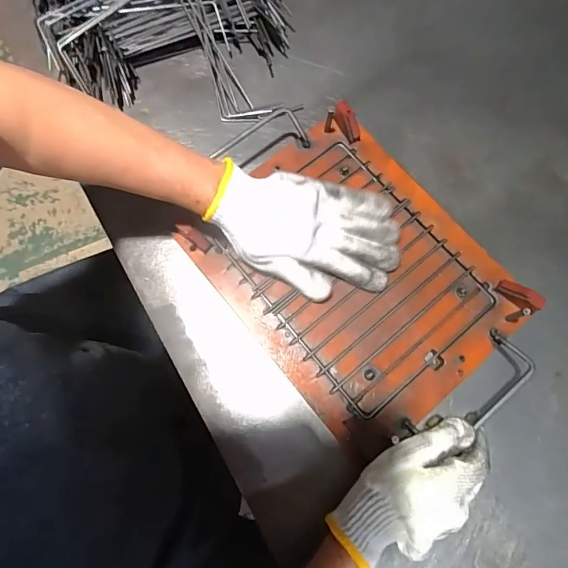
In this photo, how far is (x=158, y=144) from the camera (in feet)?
1.088

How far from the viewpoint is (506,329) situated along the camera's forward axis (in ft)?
1.320

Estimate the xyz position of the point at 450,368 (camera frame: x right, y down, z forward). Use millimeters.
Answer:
(162, 82, 393)

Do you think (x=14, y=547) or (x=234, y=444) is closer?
(x=14, y=547)

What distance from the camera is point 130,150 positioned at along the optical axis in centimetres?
31.5

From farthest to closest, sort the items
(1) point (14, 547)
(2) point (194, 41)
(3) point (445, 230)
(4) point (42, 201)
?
1. (4) point (42, 201)
2. (2) point (194, 41)
3. (3) point (445, 230)
4. (1) point (14, 547)

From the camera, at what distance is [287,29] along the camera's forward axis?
1.663 ft

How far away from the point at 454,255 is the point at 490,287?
0.158ft

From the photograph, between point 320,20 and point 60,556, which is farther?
point 320,20

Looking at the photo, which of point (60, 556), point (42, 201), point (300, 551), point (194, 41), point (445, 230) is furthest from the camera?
point (42, 201)

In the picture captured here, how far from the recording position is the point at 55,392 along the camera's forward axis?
0.242 metres

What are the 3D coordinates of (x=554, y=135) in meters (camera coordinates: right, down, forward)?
(0.318, -0.174, 0.471)

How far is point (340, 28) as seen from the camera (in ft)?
1.670

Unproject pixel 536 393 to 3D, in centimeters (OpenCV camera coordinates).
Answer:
(25.5, 11.0, 40.5)

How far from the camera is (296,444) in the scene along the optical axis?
1.251ft

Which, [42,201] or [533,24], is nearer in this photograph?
[533,24]

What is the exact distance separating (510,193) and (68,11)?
1.788 feet

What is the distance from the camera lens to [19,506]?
19.7 centimetres

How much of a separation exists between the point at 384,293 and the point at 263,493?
8.85 inches

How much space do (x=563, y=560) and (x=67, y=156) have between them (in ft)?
1.769

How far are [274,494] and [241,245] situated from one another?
0.232 m

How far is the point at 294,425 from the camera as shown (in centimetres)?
38.7

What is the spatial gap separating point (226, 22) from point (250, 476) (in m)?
0.506
